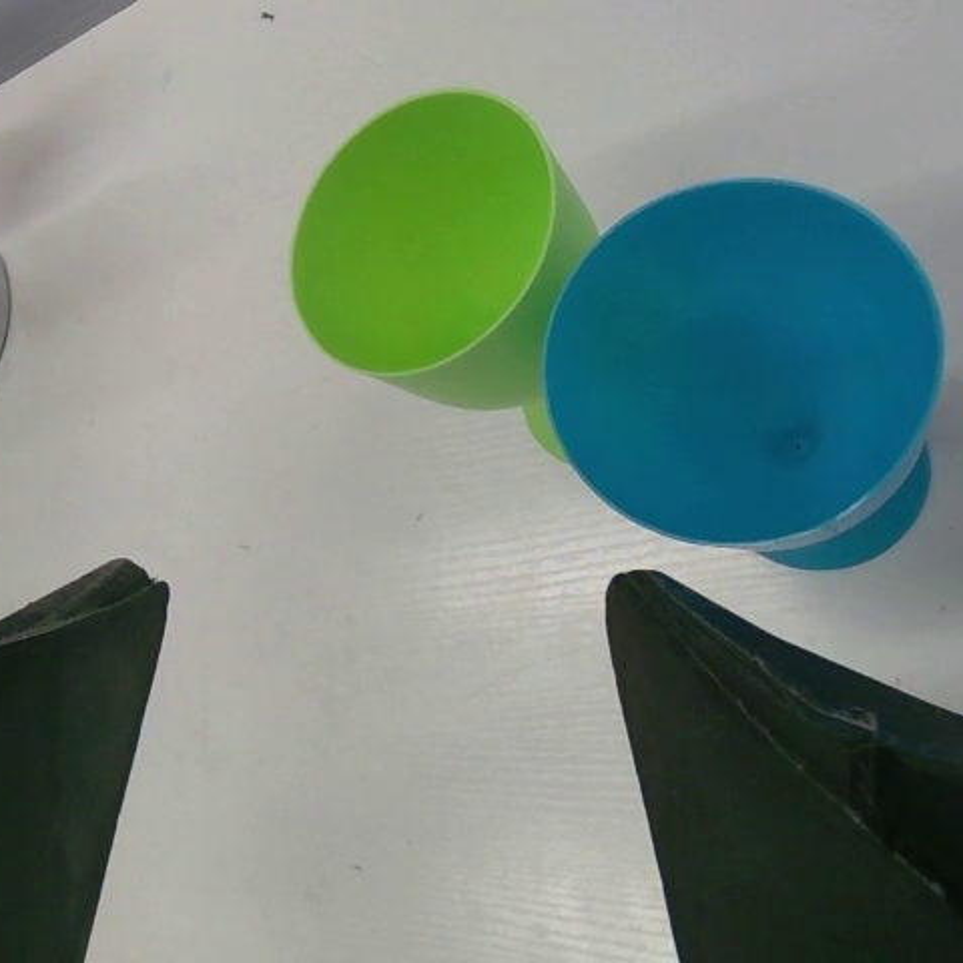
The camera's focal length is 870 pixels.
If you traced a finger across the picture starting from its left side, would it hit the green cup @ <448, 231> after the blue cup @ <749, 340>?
no
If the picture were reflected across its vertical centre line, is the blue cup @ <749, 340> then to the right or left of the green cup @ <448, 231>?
left
